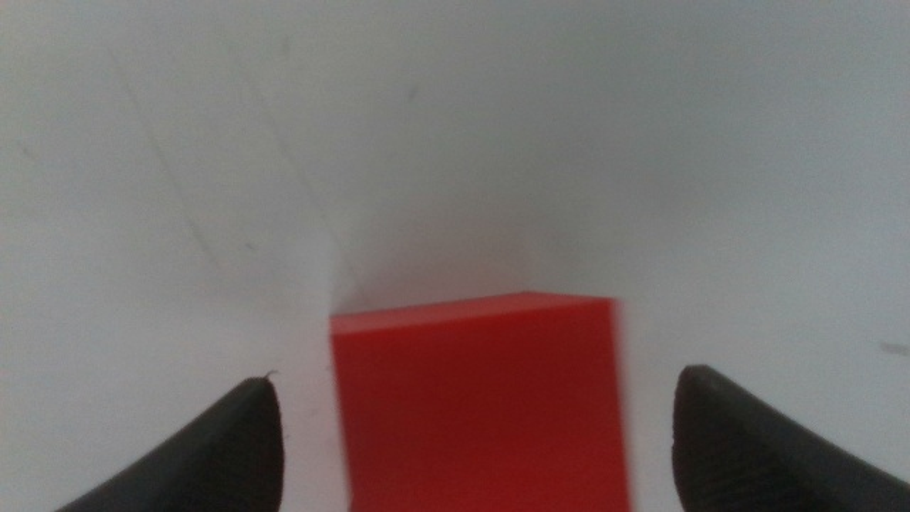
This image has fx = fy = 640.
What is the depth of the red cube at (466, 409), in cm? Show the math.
True size: about 5.4 cm
Edge pixels: (342, 418), (620, 399)
Size in the image = sqrt((620 - 342)^2 + (418 - 399)^2) = 279 px
Distance from the camera = focal length * true size / size in the image = 640 * 5.4 / 279 = 12.4 cm
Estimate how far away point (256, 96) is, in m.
0.152
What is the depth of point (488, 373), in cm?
11.9
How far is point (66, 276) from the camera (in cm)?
14.1
